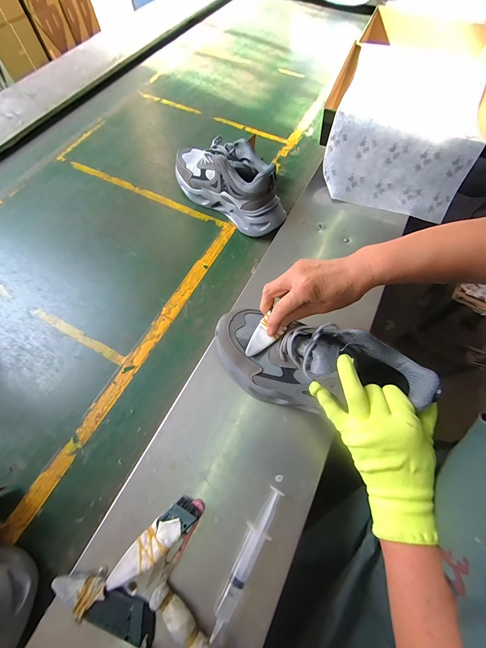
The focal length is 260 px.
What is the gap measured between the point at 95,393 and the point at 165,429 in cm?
15.6

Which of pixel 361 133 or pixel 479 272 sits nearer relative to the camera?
pixel 479 272

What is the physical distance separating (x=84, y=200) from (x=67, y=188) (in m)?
0.067

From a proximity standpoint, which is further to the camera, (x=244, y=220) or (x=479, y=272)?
(x=244, y=220)

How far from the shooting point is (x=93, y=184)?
673mm

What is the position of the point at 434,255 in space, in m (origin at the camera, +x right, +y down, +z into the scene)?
(0.230, -0.083, 0.315)

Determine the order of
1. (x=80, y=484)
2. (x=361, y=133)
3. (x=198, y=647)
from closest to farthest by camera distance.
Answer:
(x=198, y=647)
(x=80, y=484)
(x=361, y=133)

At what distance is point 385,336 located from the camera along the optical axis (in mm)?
1248

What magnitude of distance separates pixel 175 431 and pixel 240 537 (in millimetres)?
161

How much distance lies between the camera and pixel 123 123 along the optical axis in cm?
80.0

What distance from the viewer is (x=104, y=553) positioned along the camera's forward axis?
331mm

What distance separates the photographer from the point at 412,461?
0.885ft

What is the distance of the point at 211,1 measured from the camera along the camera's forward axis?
4.332 ft

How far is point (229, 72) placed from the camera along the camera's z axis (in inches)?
36.80

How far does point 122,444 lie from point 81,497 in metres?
0.085

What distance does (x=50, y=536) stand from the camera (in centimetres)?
36.3

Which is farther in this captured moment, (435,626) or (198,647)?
(198,647)

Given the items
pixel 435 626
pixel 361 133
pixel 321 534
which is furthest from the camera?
pixel 361 133

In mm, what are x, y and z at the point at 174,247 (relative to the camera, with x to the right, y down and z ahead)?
(-158, -176, 599)

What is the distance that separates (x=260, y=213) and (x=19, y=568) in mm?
672

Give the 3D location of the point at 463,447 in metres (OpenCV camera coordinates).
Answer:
(0.218, 0.122, 0.258)

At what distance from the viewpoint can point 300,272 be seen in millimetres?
318

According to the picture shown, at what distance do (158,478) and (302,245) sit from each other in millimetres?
492
